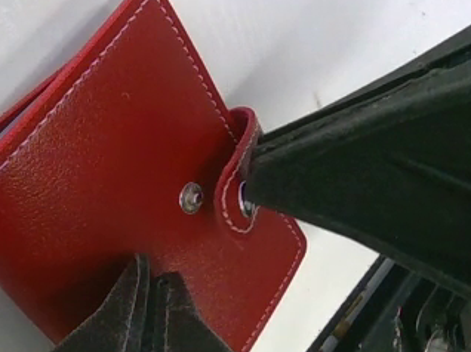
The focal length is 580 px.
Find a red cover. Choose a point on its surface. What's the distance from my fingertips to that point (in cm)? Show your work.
Where the fingertips would meet: at (159, 285), depth ≈ 14.9 cm
Red cover: at (67, 187), depth ≈ 12.9 cm
Ahead = object depth - fingertip depth = 12.9 - 14.9 = -2.0 cm
Right of the fingertips ≈ -2.0 cm
Down from the fingertips ≈ -2.4 cm
Straight-line distance = √(ahead² + right² + down²) = √((-2.0)² + (-2.0)² + (-2.4)²) = 3.7 cm
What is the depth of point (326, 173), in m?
0.13
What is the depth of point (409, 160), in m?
0.12
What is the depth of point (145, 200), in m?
0.14
